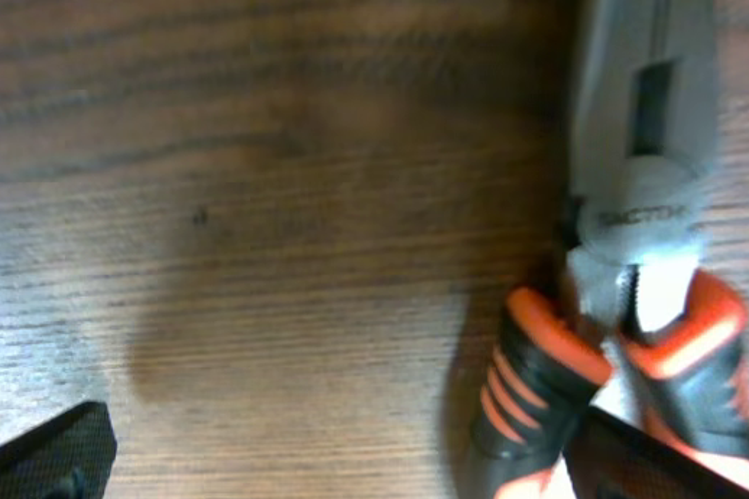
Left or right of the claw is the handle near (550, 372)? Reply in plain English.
In this image, the handle near (550, 372) sits on the gripper's right.
